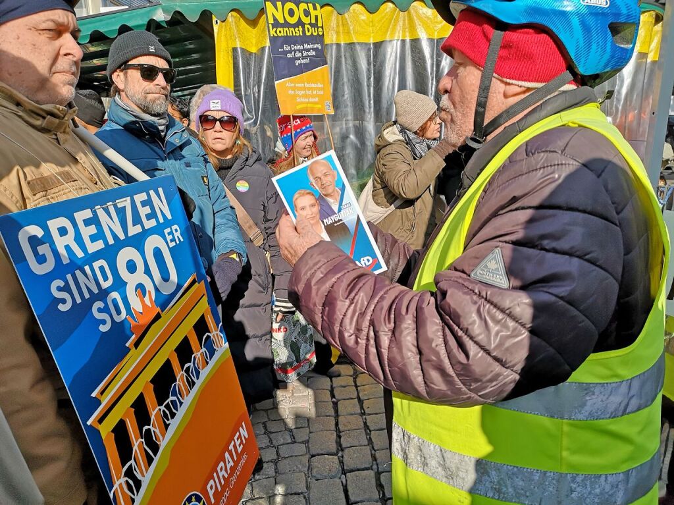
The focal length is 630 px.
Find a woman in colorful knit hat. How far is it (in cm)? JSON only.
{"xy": [257, 241], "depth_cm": 213.3}
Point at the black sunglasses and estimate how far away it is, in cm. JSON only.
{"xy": [153, 72], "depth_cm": 186.6}
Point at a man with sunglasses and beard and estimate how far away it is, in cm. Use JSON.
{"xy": [169, 149], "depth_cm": 183.4}
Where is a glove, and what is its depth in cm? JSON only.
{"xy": [226, 274], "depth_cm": 187.7}
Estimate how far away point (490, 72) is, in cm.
113.8
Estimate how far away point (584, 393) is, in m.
1.026
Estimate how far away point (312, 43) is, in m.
2.843
